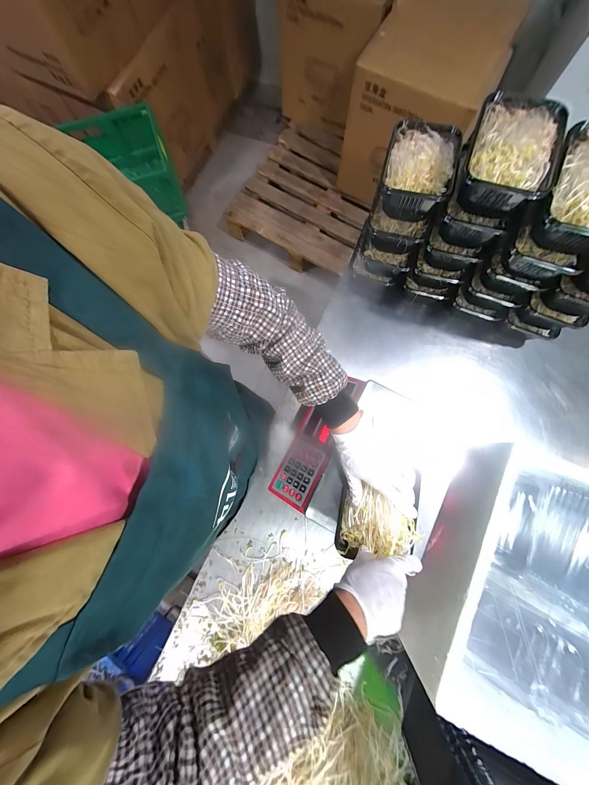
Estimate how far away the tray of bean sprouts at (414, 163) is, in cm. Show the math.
Edge pixels: (432, 124), (406, 221)
True span ≈ 18.5 cm
Span in the image = √((432 - 406)² + (221 - 124)²) = 100 px
Focal length ≈ 260 px
Depth = focal length · true span / span in the image = 260 · 18.5 / 100 = 48.1 cm
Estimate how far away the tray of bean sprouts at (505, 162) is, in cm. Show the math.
Edge pixels: (525, 97), (493, 217)
True span ≈ 19.6 cm
Span in the image = √((525 - 493)² + (217 - 97)²) = 124 px
Depth = focal length · true span / span in the image = 260 · 19.6 / 124 = 41.1 cm
